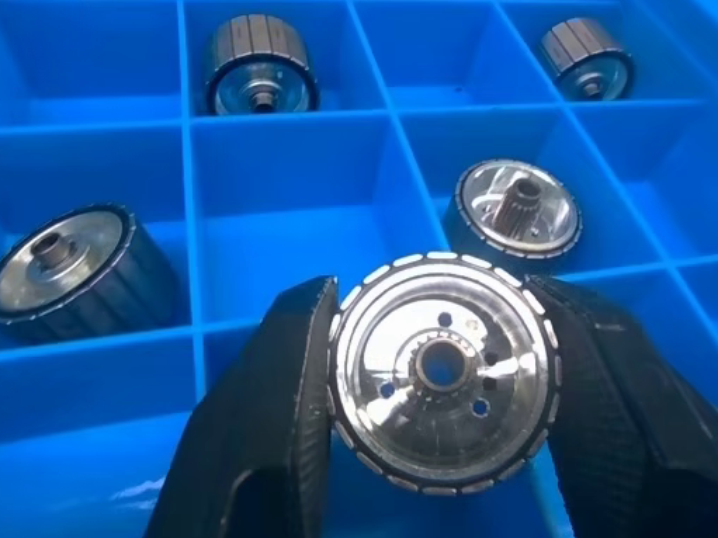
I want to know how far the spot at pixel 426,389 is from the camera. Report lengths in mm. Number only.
89

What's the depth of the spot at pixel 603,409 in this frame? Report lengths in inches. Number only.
2.8

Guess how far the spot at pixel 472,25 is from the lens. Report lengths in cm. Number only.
17.7

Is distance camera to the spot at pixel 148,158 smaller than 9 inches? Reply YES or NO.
YES

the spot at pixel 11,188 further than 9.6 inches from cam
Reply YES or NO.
NO

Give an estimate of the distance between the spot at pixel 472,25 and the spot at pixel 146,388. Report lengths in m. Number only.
0.147

